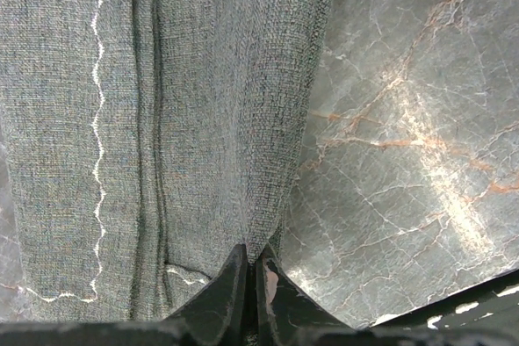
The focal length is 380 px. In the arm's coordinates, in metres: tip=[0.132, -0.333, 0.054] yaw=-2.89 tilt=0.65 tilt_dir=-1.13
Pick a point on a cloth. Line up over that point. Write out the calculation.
Cloth: pixel (154, 84)
Going straight down, the gripper lands at: (265, 222)
Gap right in the image ≈ -0.049 m
Gap up in the image ≈ 0.066 m
Image right, in the arm's axes = (cos(yaw), sin(yaw)) = (cos(-2.89), sin(-2.89)) = (-0.969, -0.249)
Image up, in the arm's axes = (-sin(yaw), cos(yaw)) = (0.249, -0.969)
Move = gap right × image right + gap up × image up = -0.049 × (-0.969, -0.249) + 0.066 × (0.249, -0.969) = (0.064, -0.052) m
Target = tip + move = (0.132, -0.333) + (0.064, -0.052) = (0.196, -0.385) m
Distance to move = √(0.064² + (-0.052)²) = 0.082 m
Lined up before the move (within 0.02 m)? 0.082 ≥ 0.02, so no
